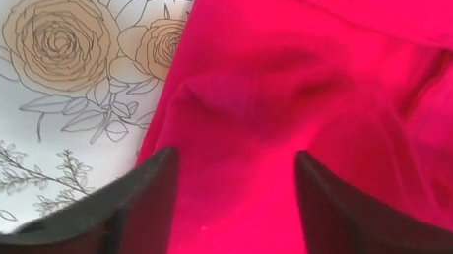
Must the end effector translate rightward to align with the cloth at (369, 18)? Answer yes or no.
Yes.
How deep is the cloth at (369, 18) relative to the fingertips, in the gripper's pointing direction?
2.1 inches.
